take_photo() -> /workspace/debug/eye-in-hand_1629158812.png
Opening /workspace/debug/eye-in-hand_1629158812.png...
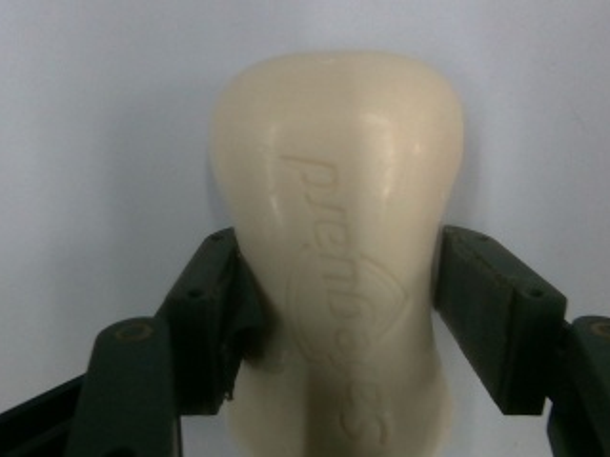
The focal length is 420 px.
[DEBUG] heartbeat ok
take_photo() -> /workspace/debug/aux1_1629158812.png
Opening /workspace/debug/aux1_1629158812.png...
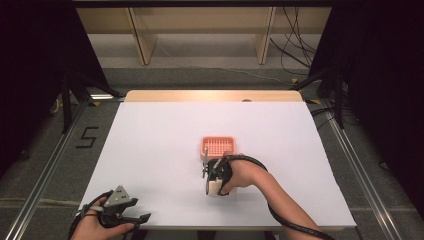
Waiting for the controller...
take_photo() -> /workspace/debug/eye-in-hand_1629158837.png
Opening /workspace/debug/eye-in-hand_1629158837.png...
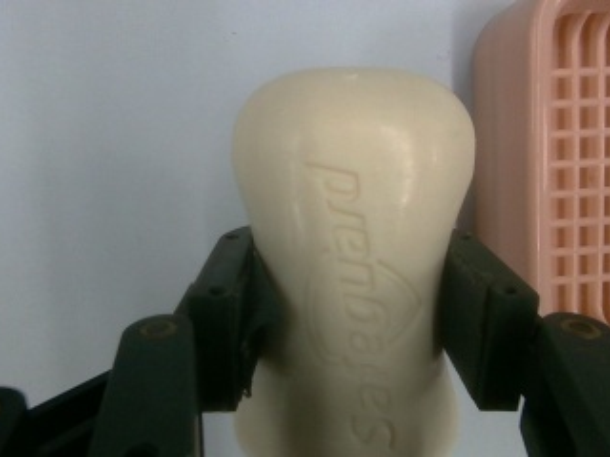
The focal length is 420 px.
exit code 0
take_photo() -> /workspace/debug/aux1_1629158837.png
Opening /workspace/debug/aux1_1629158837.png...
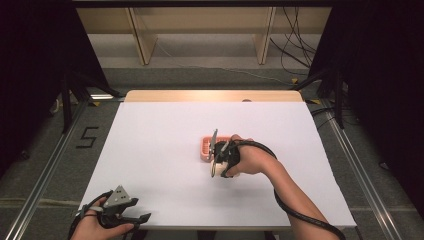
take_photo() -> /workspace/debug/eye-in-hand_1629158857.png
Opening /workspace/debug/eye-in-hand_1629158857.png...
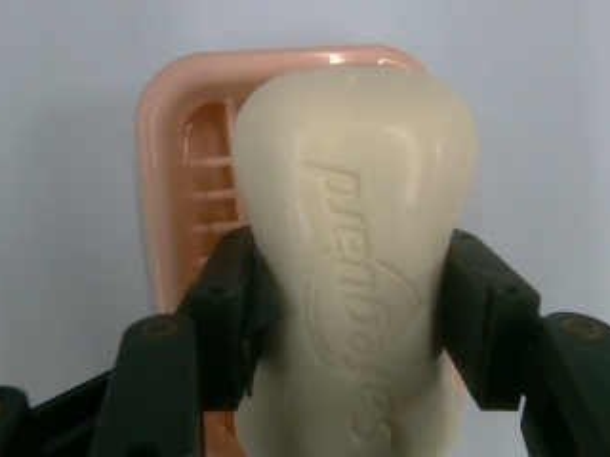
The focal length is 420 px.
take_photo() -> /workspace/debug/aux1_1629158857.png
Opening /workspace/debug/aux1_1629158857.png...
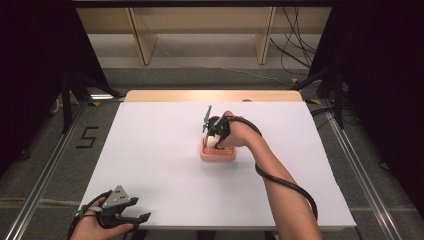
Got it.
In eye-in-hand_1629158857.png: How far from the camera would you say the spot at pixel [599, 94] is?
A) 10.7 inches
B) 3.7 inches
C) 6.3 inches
C)
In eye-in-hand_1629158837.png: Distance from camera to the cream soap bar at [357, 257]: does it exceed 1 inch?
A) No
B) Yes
B)
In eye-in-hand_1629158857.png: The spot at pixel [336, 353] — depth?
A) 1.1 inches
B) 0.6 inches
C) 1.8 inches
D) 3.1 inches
D)
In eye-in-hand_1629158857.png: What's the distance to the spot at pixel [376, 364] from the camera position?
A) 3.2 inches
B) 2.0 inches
A)
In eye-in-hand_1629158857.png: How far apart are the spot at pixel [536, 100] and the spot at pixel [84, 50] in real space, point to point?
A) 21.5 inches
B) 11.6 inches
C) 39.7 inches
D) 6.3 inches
D)
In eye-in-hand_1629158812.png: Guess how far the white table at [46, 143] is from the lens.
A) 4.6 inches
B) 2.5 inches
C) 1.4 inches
A)
